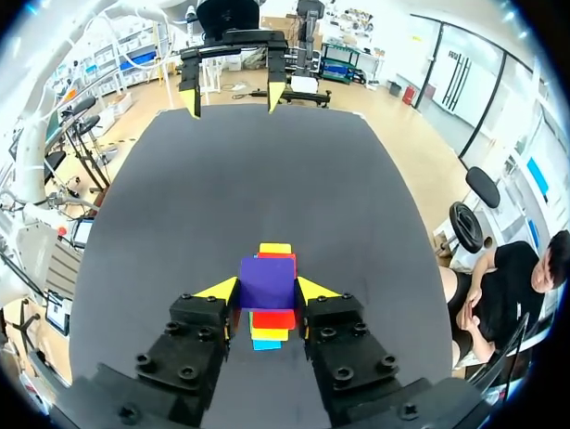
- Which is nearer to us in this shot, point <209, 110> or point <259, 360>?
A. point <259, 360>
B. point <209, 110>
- A.
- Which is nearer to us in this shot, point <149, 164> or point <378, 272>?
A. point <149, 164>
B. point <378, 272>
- B.
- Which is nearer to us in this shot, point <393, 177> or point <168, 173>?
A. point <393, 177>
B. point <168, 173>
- B.
